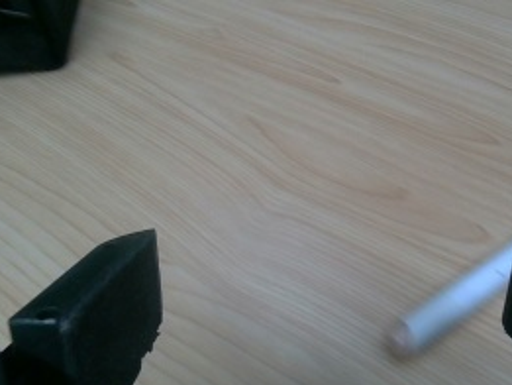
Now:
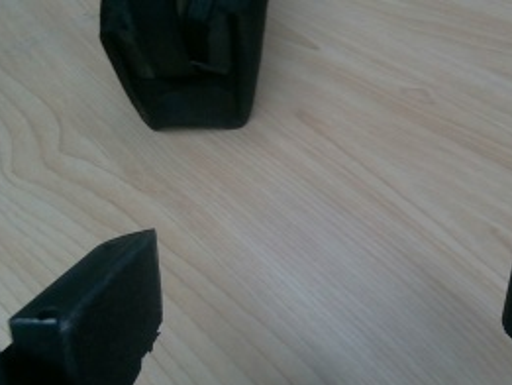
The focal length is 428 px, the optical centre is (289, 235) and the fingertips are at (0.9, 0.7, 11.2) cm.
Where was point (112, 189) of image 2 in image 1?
out of view
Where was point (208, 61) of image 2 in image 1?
[12, 8]
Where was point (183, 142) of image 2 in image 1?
[11, 85]
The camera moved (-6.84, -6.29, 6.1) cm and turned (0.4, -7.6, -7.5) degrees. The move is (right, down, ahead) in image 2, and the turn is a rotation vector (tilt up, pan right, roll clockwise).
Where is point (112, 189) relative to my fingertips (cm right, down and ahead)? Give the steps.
Same point in image 1: out of view, so can't triangulate
Depth by eye ≈ 20.7 cm
Right of the camera = (x - centre x) · depth / focal length = (112 - 289) · 20.7 / 428 = -8.6 cm
Down from the camera = (y - centre y) · depth / focal length = (189 - 235) · 20.7 / 428 = -2.2 cm
Offset = (right, down, depth) - fingertips = (-8.6, -2.2, 20.7) - (0.9, 0.7, 11.2) = (-9.5, -2.9, 9.5) cm
If I closed now, would that point be between the fingertips? no
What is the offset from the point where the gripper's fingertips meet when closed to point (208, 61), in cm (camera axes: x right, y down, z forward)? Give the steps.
Same point in image 1: (12, 8)
Lens distortion: small
With the camera's turn undone = (12, 8) rotated by (-0.4, 7.6, 7.5) degrees = (116, -1)
Disparity in x = 116 - 208 = -92 px
Pixels from centre = 116 - 289 = -173 px
Depth = (focal length · move right - pixels from centre · move ahead) / disparity = (428 · (-6.84) - (-173) · 6.1) / (-92) = (-2927.52 - (-1055.3)) / (-92) = -1872.22 / (-92) = 20.4 cm
Right of the camera = (x - centre x) · depth / focal length = (208 - 289) · 20.4 / 428 = -3.9 cm
Down from the camera = (y - centre y) · depth / focal length = (61 - 235) · 20.4 / 428 = -8.3 cm
Offset = (right, down, depth) - fingertips = (-3.9, -8.3, 20.4) - (0.9, 0.7, 11.2) = (-4.8, -9.0, 9.2) cm
If I closed now, would that point be between the fingertips? no
